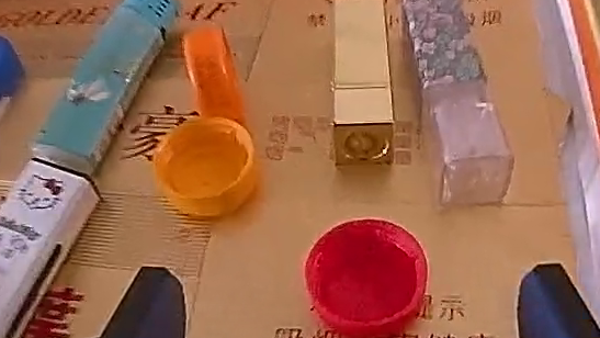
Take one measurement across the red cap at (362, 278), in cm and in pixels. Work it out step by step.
True span ≈ 3.0 cm
Opposite edges: (305, 278), (427, 278)
Span in the image = 427 - 305 = 122 px
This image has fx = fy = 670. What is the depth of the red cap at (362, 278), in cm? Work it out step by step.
Depth = focal length · true span / span in the image = 670 · 3.0 / 122 = 16.5 cm
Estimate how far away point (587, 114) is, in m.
0.194
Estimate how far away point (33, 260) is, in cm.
17.1
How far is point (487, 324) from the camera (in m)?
0.165
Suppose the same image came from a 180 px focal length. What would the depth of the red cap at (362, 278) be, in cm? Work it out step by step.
Depth = focal length · true span / span in the image = 180 · 3.0 / 122 = 4.4 cm
